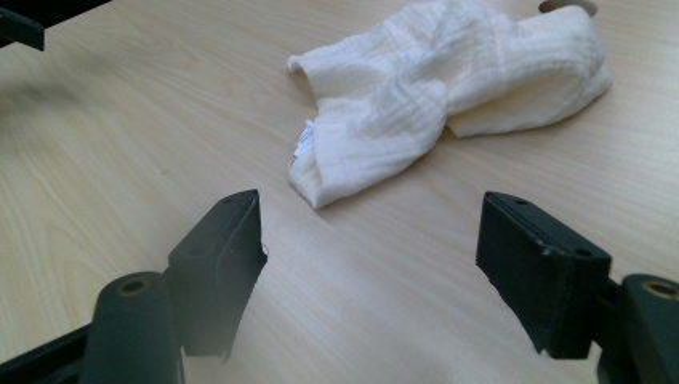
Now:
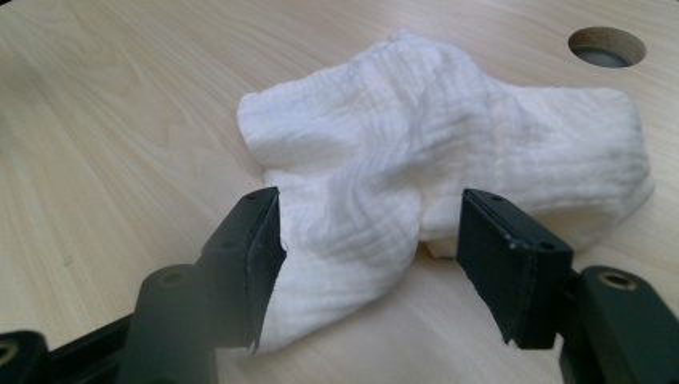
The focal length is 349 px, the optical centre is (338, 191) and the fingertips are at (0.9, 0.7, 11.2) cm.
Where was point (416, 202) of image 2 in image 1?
[443, 86]
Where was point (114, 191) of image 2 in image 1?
[193, 126]
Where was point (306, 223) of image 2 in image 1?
[359, 118]
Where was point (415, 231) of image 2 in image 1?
[445, 102]
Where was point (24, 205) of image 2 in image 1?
[119, 142]
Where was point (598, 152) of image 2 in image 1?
[565, 36]
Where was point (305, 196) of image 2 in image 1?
[352, 109]
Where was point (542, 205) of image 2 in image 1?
[531, 68]
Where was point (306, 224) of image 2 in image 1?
[359, 119]
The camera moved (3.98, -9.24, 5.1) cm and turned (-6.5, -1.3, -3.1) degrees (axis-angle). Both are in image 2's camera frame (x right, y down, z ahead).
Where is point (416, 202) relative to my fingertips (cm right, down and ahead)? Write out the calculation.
Same point in image 1: (443, 86)
Lens distortion: small
Corrected for the turn = (443, 86) rotated by (6.5, 1.3, 3.1) degrees = (463, 47)
Disparity in y = 47 - 202 = -155 px
Pixels from centre = 47 - 191 = -144 px
Depth = (focal length * move down - pixels from centre * move ahead) / disparity = (349 * (-9.24) - (-144) * 5.1) / (-155) = (-3224.76 - (-734.4)) / (-155) = -2490.36 / (-155) = 16.1 cm
Right of the camera = (x - centre x) * depth / focal length = (416 - 338) * 16.1 / 349 = 3.6 cm
Down from the camera = (y - centre y) * depth / focal length = (202 - 191) * 16.1 / 349 = 0.5 cm
From the fingertips = (right, down, depth) - fingertips = (3.6, 0.5, 16.1) - (0.9, 0.7, 11.2) = (2.7, -0.2, 4.9) cm
Between the fingers? no
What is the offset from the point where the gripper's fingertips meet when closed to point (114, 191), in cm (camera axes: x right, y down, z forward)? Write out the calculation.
Same point in image 1: (193, 126)
Lens distortion: small
Corrected for the turn = (193, 126) rotated by (6.5, 1.3, 3.1) degrees = (203, 77)
Disparity in y = 77 - 191 = -114 px
Pixels from centre = 77 - 191 = -114 px
Depth = (focal length * move down - pixels from centre * move ahead) / disparity = (349 * (-9.24) - (-114) * 5.1) / (-114) = (-3224.76 - (-581.4)) / (-114) = -2643.36 / (-114) = 23.2 cm
Right of the camera = (x - centre x) * depth / focal length = (114 - 338) * 23.2 / 349 = -14.9 cm
Down from the camera = (y - centre y) * depth / focal length = (191 - 191) * 23.2 / 349 = 0.0 cm
From the fingertips = (right, down, depth) - fingertips = (-14.9, 0.0, 23.2) - (0.9, 0.7, 11.2) = (-15.8, -0.7, 12.0) cm
Between the fingers? no
